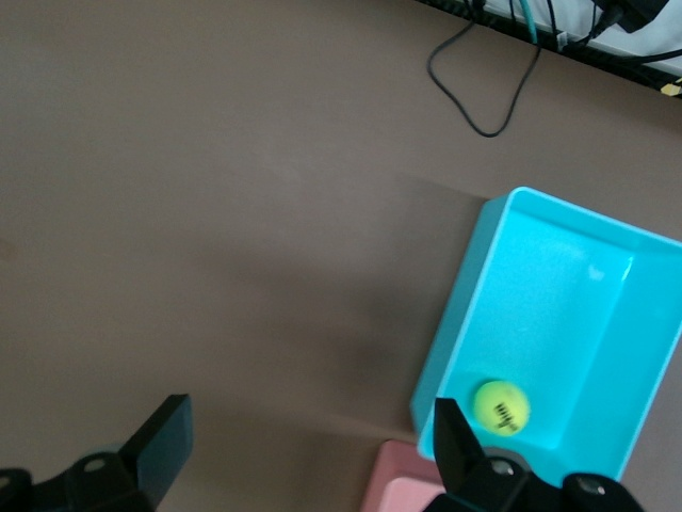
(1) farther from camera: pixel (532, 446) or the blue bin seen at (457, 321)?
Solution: Pixel (532, 446), by depth.
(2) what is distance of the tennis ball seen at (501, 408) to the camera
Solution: 51.8 centimetres or so.
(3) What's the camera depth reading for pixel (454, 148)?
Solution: It's about 53.2 centimetres away.
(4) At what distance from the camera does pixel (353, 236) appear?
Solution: Looks like 53.8 centimetres.
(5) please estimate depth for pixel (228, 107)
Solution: Depth: 51.6 centimetres.
